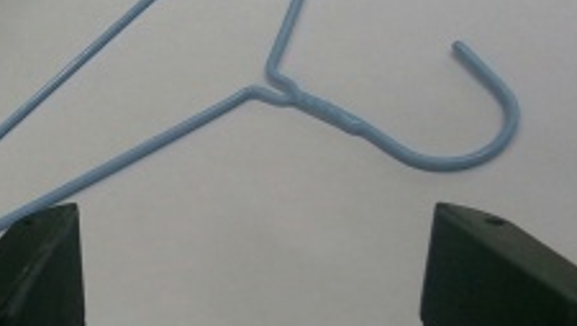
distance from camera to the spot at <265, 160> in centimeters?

It's roughly 22.5 centimeters from the lens.

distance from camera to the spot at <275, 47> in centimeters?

It's roughly 26.2 centimeters from the lens.

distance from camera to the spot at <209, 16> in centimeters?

It's roughly 28.8 centimeters from the lens.

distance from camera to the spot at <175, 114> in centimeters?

It's roughly 25.0 centimeters from the lens.

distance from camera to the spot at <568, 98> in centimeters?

It's roughly 22.0 centimeters from the lens.

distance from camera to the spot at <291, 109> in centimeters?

It's roughly 24.0 centimeters from the lens.

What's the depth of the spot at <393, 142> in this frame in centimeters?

The camera is 21.8 centimeters from the spot at <393, 142>.

